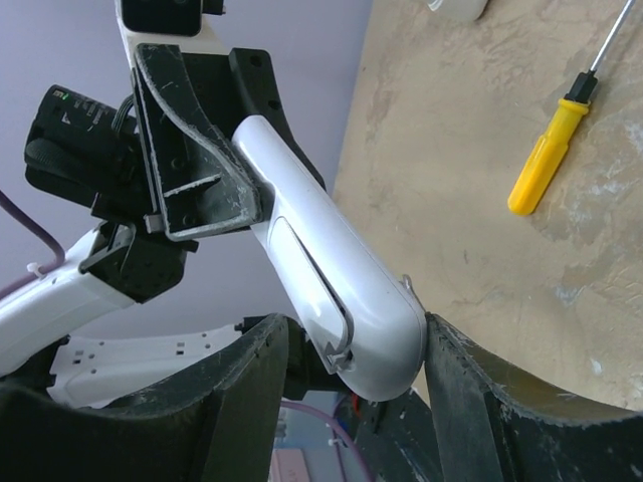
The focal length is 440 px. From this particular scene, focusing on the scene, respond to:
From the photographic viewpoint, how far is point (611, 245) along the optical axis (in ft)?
0.769

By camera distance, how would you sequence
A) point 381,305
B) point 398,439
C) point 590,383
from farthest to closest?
point 398,439 > point 590,383 > point 381,305

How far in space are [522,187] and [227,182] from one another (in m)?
0.205

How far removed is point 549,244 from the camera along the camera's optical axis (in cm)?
28.0

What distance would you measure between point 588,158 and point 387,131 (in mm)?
344

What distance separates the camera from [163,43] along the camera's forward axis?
0.230 metres

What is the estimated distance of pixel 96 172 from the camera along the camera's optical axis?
300 mm

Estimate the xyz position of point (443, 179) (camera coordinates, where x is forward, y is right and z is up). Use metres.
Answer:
(0.423, 0.121, 0.061)

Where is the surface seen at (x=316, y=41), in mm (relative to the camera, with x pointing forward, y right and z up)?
(753, -6, 342)

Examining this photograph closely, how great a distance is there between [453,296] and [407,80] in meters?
0.302

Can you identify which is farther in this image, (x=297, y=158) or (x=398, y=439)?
(x=398, y=439)

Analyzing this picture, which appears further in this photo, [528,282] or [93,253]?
[93,253]

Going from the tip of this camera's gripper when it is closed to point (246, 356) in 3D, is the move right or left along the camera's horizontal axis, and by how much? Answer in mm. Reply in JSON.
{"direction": "left", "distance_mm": 28}

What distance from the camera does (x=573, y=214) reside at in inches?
10.40

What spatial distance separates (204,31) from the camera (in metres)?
0.263

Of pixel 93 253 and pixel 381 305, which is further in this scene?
pixel 93 253

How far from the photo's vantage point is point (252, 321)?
1.791 ft

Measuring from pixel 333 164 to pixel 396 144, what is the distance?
254 mm

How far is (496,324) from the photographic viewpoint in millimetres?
316

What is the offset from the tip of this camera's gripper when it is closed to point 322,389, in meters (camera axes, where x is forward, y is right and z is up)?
(0.371, -0.010, -0.148)

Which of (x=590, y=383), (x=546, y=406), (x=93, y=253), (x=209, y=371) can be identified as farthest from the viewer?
(x=93, y=253)

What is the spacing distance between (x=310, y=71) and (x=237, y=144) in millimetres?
613

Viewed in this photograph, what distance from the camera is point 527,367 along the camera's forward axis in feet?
0.920

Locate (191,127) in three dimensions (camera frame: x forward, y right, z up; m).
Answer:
(0.204, -0.059, 0.052)

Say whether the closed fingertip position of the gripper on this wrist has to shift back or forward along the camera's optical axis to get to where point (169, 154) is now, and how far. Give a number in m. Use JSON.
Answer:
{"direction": "forward", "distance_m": 0.083}

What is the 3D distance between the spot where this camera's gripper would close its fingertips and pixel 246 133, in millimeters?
102

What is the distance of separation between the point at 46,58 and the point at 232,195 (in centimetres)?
65.5
